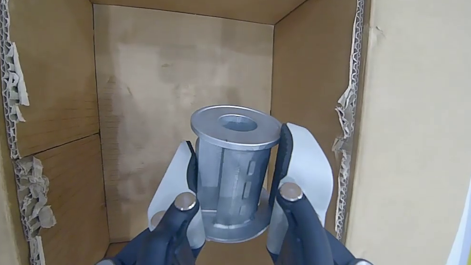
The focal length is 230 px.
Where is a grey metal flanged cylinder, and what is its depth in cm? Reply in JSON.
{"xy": [233, 172], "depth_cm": 10.4}
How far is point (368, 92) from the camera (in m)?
0.183
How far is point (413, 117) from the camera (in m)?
0.191
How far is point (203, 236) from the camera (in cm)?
9.4
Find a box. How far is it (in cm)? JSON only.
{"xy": [51, 23], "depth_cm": 16.1}
